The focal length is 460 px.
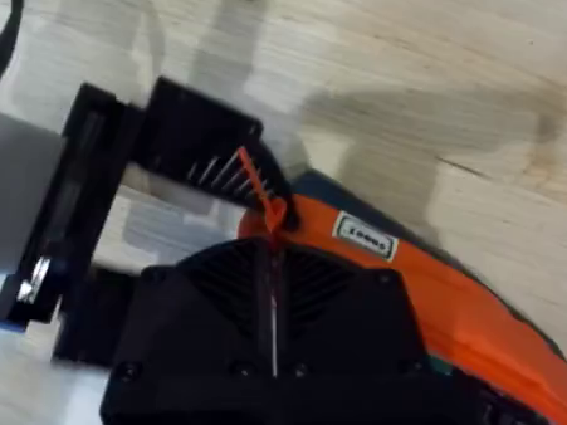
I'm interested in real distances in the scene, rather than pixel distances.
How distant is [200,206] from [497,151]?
0.195 m

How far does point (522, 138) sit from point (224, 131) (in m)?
0.199

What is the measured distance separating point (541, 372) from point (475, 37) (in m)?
0.193

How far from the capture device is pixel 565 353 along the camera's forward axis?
0.302 m

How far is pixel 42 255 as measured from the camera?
0.525 feet

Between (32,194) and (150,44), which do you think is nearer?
(32,194)

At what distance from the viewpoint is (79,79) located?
1.039 ft

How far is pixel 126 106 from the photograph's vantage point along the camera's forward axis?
16.6cm

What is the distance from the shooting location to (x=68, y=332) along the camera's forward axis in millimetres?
164

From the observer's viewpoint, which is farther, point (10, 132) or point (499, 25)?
point (499, 25)

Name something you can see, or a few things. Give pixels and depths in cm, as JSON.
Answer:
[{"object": "small white label", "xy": [365, 237], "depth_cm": 23.2}]

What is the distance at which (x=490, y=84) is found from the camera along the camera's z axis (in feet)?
0.940

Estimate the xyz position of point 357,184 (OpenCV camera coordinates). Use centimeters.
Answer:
(4.8, -1.9, 30.4)

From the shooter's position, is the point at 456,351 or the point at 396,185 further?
the point at 396,185

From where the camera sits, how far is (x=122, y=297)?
0.177m

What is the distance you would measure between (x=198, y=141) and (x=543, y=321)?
252 millimetres

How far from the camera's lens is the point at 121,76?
0.313 metres

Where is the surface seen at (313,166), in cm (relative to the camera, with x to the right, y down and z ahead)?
(2.0, -3.0, 30.5)
